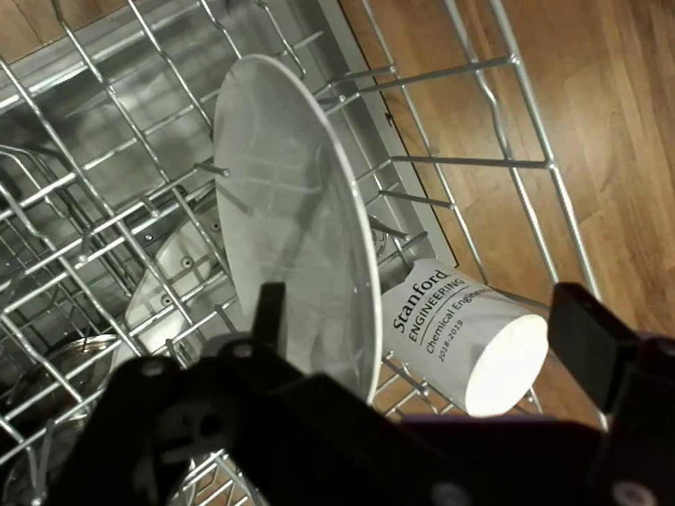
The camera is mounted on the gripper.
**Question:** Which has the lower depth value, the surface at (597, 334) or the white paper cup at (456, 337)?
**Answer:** I'd say the surface at (597, 334).

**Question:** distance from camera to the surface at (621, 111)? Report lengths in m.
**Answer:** It's 1.248 m away.

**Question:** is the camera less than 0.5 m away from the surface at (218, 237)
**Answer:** yep

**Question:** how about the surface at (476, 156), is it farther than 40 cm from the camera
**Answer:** yep

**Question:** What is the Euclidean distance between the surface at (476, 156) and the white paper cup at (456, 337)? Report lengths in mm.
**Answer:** approx 843 mm

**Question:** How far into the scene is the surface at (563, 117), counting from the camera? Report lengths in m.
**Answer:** Maybe 1.182 m.

